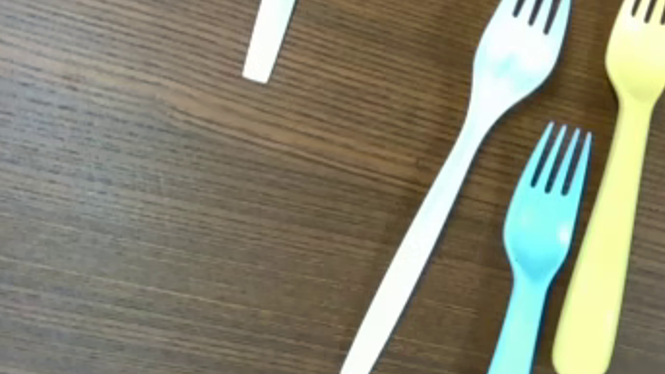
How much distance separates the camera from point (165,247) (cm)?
22.1cm
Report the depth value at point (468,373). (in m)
0.220m
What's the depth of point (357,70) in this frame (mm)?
230mm
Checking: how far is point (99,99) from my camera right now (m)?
0.226m
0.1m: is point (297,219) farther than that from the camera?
Yes
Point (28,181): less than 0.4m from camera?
Yes
